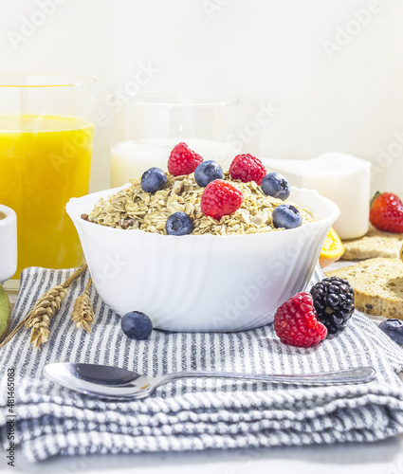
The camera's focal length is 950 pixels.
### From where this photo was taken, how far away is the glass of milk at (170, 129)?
Approximately 62.0 cm.

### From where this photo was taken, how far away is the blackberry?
Approximately 46.3 cm.

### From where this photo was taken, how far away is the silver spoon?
Approximately 40.5 cm.

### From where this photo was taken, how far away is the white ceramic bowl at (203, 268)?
Approximately 44.5 cm.

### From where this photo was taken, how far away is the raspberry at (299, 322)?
Approximately 44.2 cm.

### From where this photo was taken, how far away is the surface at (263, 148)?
Approximately 73.5 cm.

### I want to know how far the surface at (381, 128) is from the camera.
Approximately 72.7 cm.

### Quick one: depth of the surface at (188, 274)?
Close to 44.7 cm.

